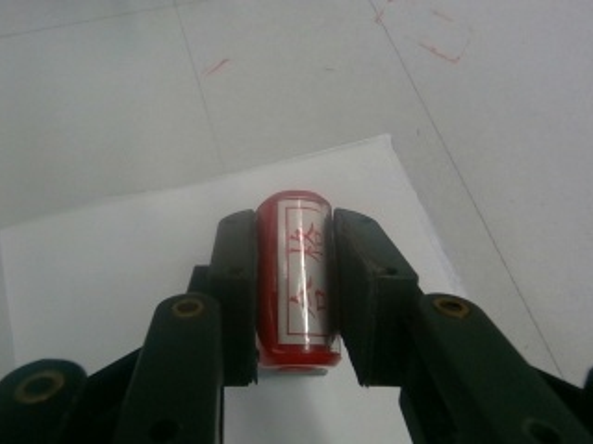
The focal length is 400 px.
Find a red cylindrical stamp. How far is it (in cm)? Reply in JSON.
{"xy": [295, 326], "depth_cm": 8.3}
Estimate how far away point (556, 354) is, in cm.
13.9
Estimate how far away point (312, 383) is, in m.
0.130
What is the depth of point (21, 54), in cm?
17.4
